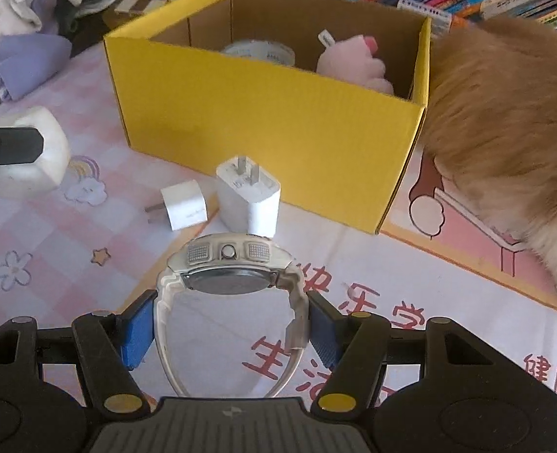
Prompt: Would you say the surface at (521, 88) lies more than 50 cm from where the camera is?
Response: No

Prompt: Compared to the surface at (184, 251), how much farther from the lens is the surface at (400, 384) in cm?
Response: 7.7 cm

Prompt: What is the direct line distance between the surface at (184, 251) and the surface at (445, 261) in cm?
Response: 22.0 cm

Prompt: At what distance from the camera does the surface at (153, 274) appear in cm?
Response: 24.4 cm

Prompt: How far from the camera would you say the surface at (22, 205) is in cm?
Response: 27.1 cm

